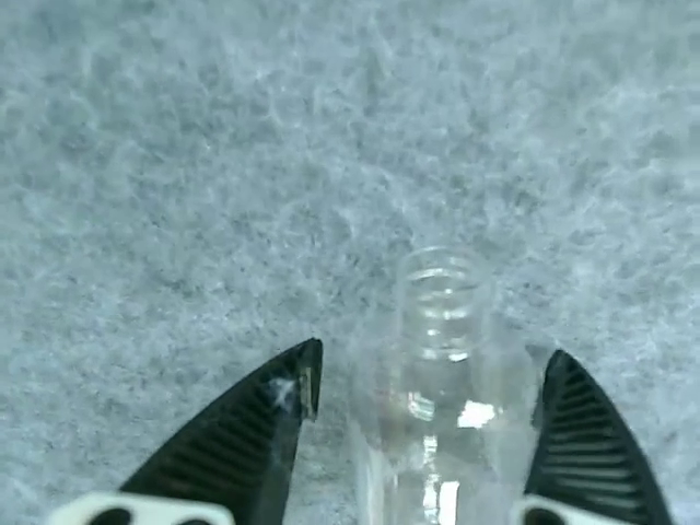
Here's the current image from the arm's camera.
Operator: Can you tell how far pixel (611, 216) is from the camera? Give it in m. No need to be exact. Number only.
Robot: 0.10
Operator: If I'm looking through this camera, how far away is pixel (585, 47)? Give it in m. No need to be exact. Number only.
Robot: 0.09
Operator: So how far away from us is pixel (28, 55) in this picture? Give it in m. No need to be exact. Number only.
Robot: 0.10
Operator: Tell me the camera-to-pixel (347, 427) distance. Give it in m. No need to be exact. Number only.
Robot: 0.14
